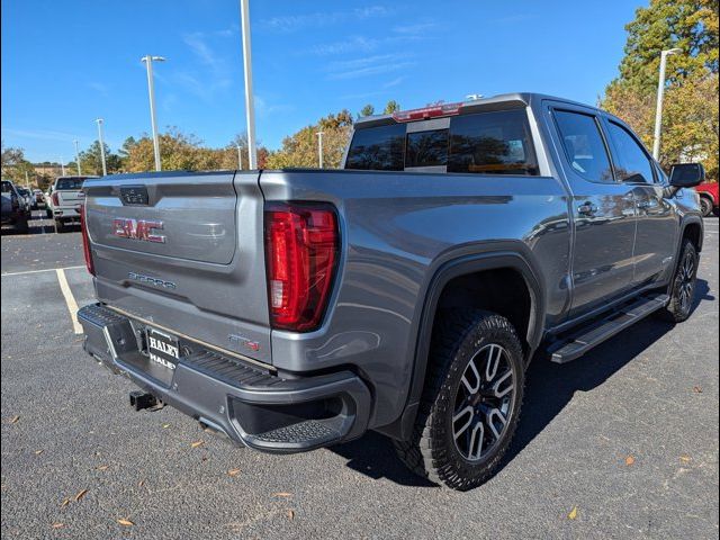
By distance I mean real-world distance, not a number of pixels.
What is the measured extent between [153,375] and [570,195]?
8.52ft

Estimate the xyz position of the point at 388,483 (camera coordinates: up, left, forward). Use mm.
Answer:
(-1112, -150, 2607)

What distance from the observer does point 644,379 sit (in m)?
3.87

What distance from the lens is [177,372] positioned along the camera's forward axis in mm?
2078

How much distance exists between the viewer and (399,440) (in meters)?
2.24

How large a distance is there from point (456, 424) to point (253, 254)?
4.56ft

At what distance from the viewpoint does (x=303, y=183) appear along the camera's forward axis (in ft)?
5.73

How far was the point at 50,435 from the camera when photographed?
10.1ft

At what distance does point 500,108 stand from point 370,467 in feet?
7.84

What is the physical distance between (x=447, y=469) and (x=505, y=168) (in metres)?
1.95

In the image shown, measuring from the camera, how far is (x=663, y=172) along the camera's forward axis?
486 cm

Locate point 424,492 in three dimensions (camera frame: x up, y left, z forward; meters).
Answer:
(-1.12, -0.33, 2.53)

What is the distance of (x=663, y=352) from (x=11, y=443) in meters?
5.03

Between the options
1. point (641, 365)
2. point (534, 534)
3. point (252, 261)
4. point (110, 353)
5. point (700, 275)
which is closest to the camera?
point (252, 261)

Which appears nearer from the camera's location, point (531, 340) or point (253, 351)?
point (253, 351)

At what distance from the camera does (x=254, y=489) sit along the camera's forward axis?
8.33 feet

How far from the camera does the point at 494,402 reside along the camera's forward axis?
8.87 feet

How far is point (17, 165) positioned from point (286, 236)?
74895mm

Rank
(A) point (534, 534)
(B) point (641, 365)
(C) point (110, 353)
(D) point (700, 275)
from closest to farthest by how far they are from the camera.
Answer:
(A) point (534, 534) < (C) point (110, 353) < (B) point (641, 365) < (D) point (700, 275)

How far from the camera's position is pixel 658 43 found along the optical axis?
1744cm

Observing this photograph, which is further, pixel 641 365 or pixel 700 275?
pixel 700 275

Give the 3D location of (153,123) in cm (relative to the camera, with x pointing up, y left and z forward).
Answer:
(672, 945, 2289)

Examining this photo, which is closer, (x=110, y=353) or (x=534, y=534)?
(x=534, y=534)
